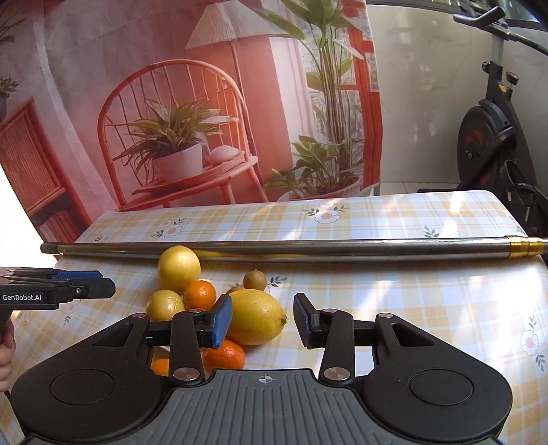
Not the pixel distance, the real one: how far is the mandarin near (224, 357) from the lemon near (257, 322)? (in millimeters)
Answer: approximately 43 millimeters
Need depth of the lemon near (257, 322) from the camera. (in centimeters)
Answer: approximately 21.1 centimeters
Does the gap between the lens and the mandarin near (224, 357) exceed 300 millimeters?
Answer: no
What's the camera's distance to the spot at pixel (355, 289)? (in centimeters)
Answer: approximately 26.4 centimeters
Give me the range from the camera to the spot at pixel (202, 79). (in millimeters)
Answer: approximately 550 millimeters
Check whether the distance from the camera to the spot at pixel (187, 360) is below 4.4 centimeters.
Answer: no
